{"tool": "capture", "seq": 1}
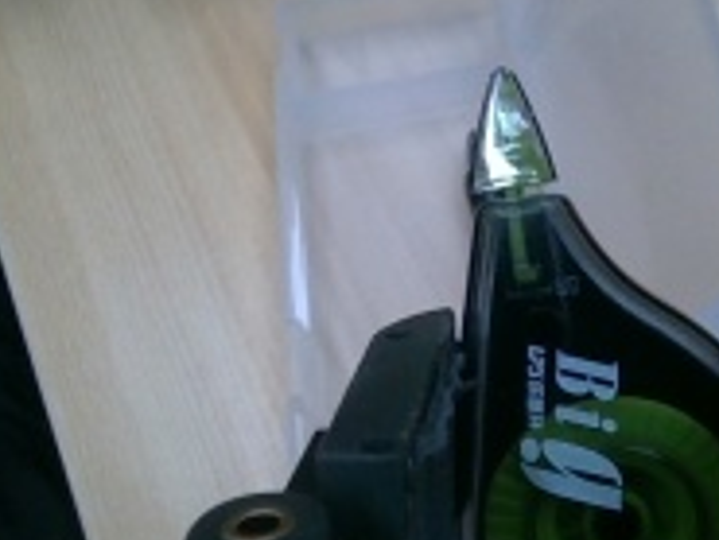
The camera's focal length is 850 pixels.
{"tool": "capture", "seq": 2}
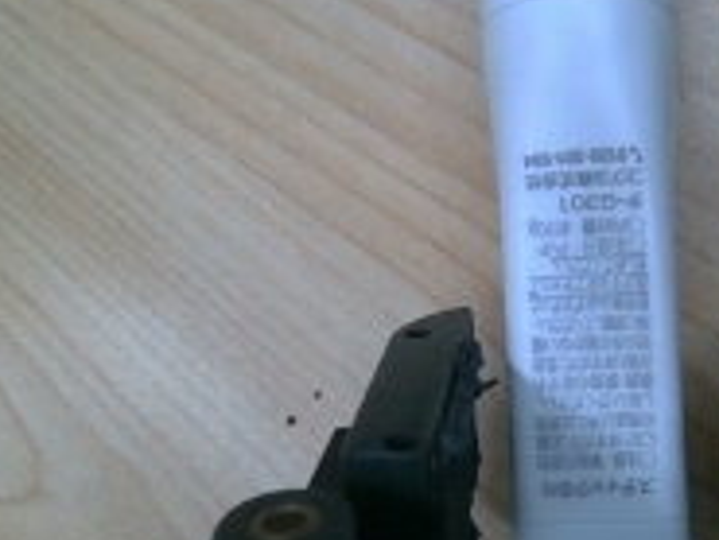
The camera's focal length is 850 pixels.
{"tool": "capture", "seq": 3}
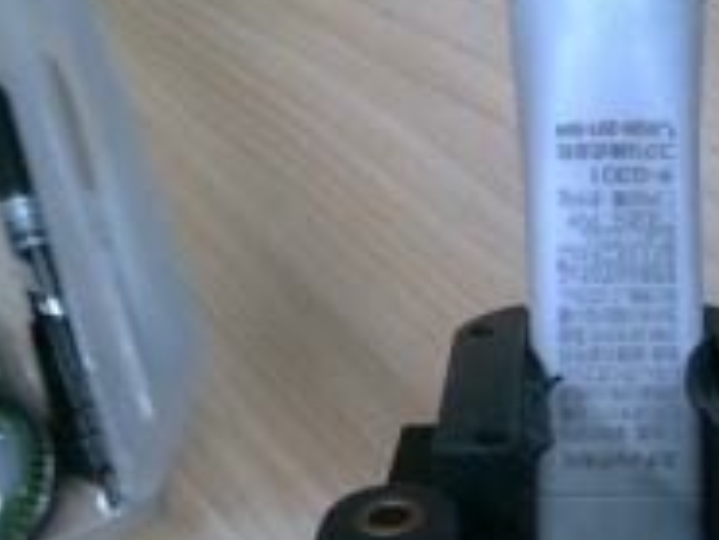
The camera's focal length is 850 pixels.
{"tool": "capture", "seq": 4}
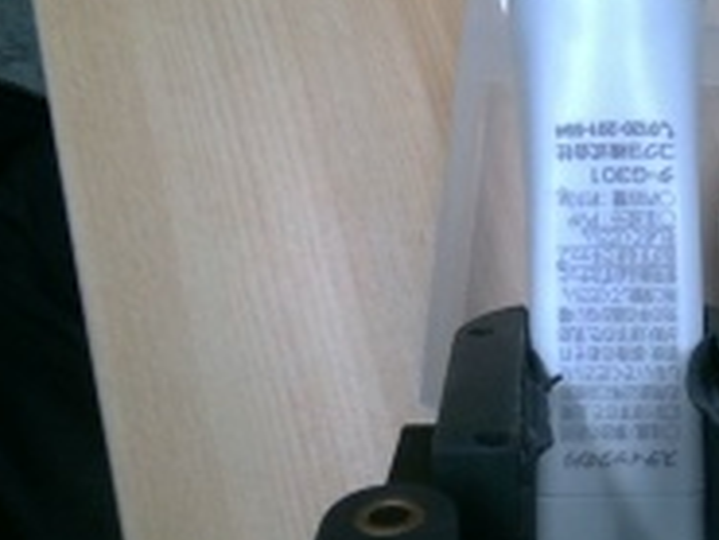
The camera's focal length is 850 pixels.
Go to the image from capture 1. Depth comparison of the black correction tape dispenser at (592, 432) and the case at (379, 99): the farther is the case.
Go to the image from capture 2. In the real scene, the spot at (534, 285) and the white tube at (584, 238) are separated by 8 millimeters, point to point.
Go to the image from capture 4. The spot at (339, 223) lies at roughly 181 millimeters from the camera.
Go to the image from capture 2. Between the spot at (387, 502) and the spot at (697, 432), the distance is 54 millimeters.
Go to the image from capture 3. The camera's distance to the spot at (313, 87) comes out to 256 millimeters.
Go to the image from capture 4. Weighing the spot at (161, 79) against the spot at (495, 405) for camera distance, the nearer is the spot at (495, 405).
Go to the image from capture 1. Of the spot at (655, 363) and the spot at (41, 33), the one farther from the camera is the spot at (41, 33).
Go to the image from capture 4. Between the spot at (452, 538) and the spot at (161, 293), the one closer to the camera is the spot at (452, 538).
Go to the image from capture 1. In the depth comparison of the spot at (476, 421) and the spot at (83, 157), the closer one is the spot at (476, 421).
